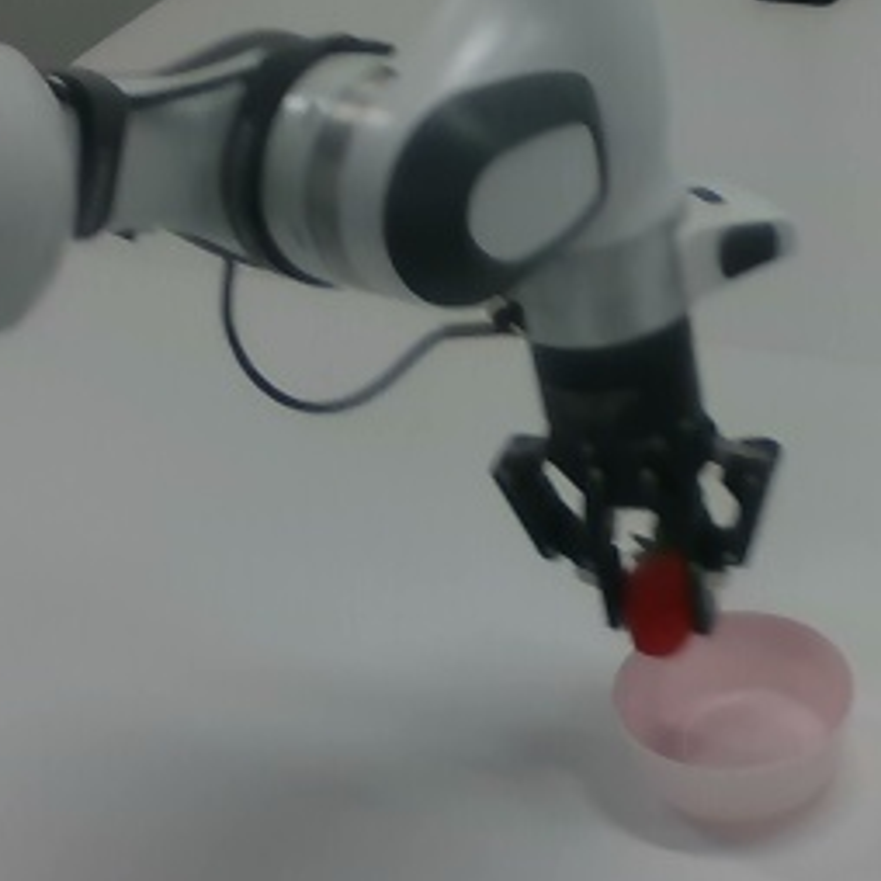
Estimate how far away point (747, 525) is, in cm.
96.6
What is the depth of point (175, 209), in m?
0.856
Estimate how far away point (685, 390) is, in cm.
93.8
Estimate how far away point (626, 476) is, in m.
0.975
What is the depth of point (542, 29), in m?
0.824
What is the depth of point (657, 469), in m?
0.959
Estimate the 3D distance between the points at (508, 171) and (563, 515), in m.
0.266
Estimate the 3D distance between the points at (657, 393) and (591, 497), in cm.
7.7
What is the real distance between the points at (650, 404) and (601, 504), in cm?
7.3
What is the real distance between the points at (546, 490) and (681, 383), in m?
0.109
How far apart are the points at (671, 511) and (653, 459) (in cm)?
2.7
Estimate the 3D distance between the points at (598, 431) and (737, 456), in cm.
6.9
